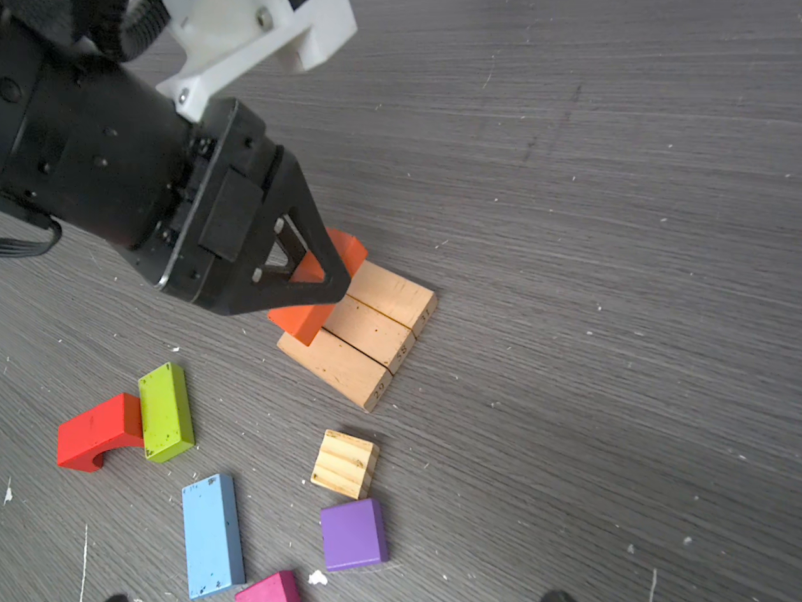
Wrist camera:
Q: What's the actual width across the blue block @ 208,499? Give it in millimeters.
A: Maybe 32 mm.
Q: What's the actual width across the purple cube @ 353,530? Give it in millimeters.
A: Maybe 32 mm.
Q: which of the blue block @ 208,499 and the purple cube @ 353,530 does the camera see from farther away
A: The blue block lies farther out.
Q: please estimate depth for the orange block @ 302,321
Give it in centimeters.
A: 23.0 cm, roughly.
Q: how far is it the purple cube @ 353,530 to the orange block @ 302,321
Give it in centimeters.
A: Looks like 10.5 cm.
